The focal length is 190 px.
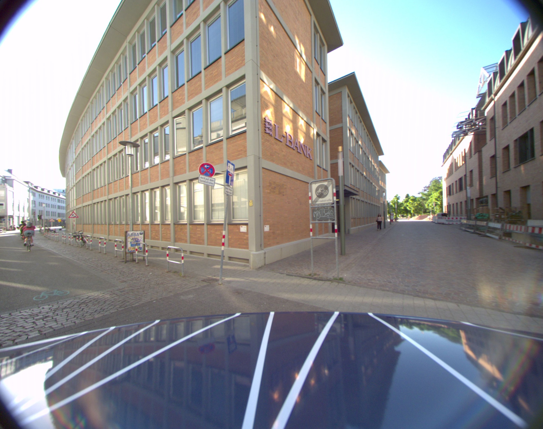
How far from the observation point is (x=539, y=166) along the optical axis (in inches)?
481

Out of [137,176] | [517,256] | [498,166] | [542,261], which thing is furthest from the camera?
[498,166]

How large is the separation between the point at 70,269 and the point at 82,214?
20.4 meters

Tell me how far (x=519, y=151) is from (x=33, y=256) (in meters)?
32.0

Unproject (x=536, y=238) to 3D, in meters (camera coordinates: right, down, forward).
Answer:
(12.08, 0.98, 8.74)

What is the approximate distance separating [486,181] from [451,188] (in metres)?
19.2

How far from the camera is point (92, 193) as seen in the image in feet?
59.7

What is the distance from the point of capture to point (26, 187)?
65.7 m

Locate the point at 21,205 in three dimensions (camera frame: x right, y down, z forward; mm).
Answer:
(-79856, -3530, 60529)

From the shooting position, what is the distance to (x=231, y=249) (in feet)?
22.9

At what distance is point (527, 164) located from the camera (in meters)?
13.3

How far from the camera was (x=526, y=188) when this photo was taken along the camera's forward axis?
46.7ft

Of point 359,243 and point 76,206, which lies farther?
point 76,206

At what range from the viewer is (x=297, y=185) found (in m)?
8.96

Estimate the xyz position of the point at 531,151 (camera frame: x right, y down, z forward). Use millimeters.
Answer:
(17726, -4444, 13056)

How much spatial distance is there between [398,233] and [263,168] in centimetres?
1541

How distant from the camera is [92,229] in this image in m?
18.3

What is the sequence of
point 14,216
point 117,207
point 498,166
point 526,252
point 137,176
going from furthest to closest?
1. point 14,216
2. point 498,166
3. point 117,207
4. point 137,176
5. point 526,252

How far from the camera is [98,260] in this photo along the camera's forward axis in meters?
8.73

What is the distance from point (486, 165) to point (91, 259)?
3429cm

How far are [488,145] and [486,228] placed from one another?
13127 millimetres

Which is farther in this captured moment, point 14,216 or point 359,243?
point 14,216

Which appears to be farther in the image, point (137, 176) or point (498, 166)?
point (498, 166)
